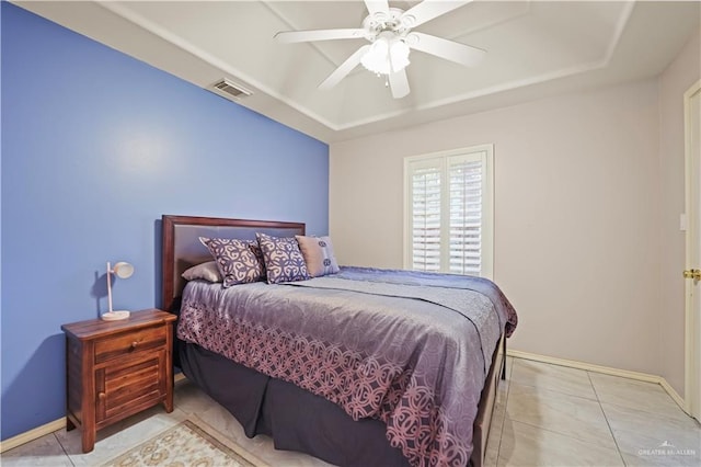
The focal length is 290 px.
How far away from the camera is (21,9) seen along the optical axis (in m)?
1.73

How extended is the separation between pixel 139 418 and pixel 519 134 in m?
3.96

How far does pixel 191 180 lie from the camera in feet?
8.43

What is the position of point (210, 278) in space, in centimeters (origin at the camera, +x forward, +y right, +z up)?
(223, -106, -35)

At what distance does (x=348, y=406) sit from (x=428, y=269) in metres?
2.31

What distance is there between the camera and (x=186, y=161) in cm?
254

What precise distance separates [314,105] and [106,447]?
10.7 feet

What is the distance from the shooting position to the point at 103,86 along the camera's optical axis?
2055mm

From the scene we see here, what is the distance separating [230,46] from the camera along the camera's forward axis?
232cm

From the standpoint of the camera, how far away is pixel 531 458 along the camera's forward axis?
5.22 ft

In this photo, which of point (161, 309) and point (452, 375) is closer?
point (452, 375)

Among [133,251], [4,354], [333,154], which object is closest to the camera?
[4,354]

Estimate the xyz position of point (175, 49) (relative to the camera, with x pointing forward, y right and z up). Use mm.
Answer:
(2123, -1265, 1328)

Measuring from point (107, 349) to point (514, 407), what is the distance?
2.66 metres

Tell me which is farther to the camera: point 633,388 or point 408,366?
point 633,388

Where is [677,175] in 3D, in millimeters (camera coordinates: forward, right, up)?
(2189, 2441, 429)

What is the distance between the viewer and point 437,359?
1.19 metres

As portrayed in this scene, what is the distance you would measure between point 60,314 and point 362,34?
2595 millimetres

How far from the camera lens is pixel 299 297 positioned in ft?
5.74

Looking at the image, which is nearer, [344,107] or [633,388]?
[633,388]

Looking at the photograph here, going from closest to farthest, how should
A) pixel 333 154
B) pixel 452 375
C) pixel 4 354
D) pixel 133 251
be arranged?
1. pixel 452 375
2. pixel 4 354
3. pixel 133 251
4. pixel 333 154

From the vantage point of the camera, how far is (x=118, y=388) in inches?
69.3

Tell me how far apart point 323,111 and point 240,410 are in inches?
119
